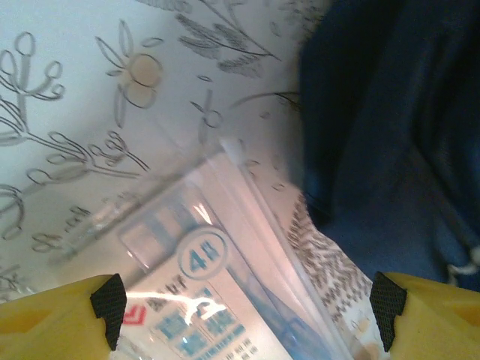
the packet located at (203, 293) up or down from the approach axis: down
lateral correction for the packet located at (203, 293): left
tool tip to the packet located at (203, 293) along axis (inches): 1.1
